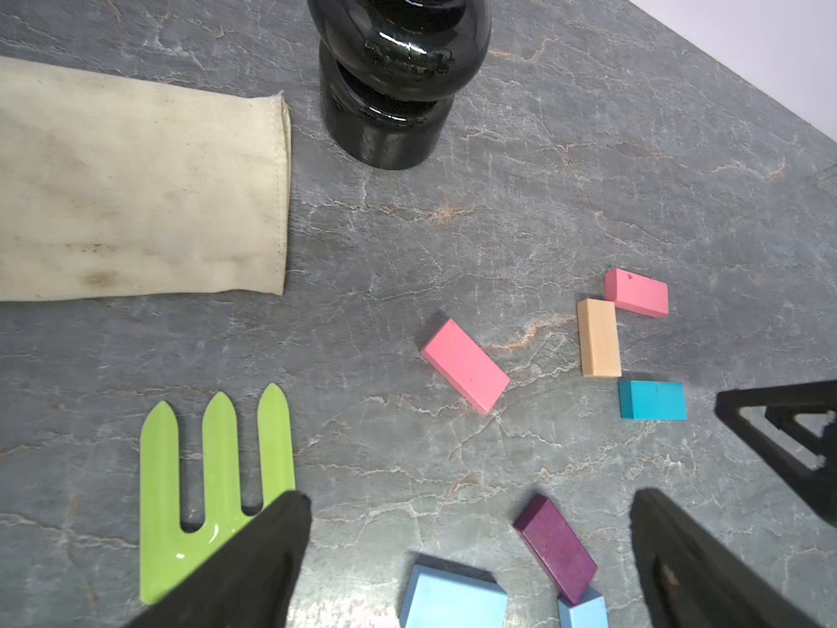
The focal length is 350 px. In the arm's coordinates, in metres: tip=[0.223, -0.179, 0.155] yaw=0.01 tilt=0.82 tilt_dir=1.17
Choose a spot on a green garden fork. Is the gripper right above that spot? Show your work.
Green garden fork: pixel (174, 550)
Spot straight below the gripper: (374, 454)
Error right in the picture: about -0.095 m
Error up in the picture: about -0.038 m
Picture right, in the arm's axes = (cos(yaw), sin(yaw)) = (cos(0.01), sin(0.01)) = (1.000, 0.010)
Picture up, in the arm's axes = (-sin(yaw), cos(yaw)) = (-0.010, 1.000)
Move = error right * picture right + error up * picture up = -0.095 * (1.000, 0.010) + (-0.038) * (-0.010, 1.000) = (-0.095, -0.039) m
Target = tip + move = (0.223, -0.179) + (-0.095, -0.039) = (0.128, -0.218) m
Distance to move = sqrt((-0.095)^2 + (-0.039)^2) = 0.103 m
Lined up (within 0.02 m)? 0.103 >= 0.02, so no
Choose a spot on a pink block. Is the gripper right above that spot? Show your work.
Pink block: pixel (453, 354)
Spot straight below the gripper: (374, 454)
Error right in the picture: about 0.047 m
Error up in the picture: about 0.059 m
Picture right, in the arm's axes = (cos(yaw), sin(yaw)) = (cos(0.01), sin(0.01)) = (1.000, 0.010)
Picture up, in the arm's axes = (-sin(yaw), cos(yaw)) = (-0.010, 1.000)
Move = error right * picture right + error up * picture up = 0.047 * (1.000, 0.010) + 0.059 * (-0.010, 1.000) = (0.046, 0.059) m
Target = tip + move = (0.223, -0.179) + (0.046, 0.059) = (0.269, -0.120) m
Distance to move = sqrt(0.046^2 + 0.059^2) = 0.075 m
Lined up (within 0.02 m)? 0.075 >= 0.02, so no
